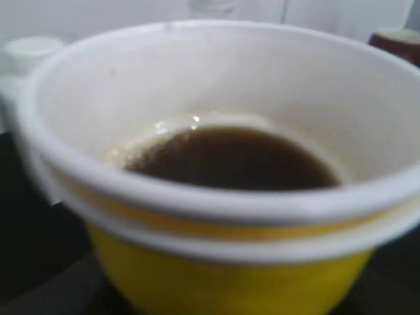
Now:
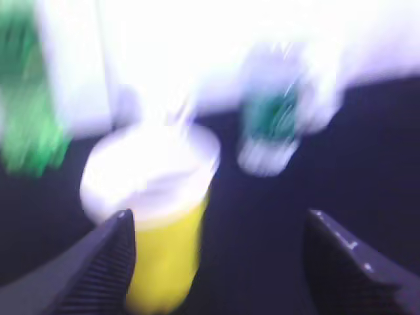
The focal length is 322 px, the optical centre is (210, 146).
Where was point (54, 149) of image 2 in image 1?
out of view
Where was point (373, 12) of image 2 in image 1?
out of view
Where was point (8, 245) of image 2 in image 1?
out of view
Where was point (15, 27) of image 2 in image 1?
out of view
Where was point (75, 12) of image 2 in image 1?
out of view
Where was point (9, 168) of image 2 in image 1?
out of view
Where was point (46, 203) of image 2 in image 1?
out of view
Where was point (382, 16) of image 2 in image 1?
out of view
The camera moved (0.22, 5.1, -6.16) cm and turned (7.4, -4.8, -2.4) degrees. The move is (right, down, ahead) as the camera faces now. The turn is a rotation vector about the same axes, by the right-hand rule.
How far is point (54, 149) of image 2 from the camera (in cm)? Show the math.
In image 1: out of view, so can't triangulate
Estimated depth ≈ 34.8 cm
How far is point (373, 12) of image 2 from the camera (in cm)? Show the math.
In image 1: out of view, so can't triangulate
Estimated depth ≈ 53.5 cm
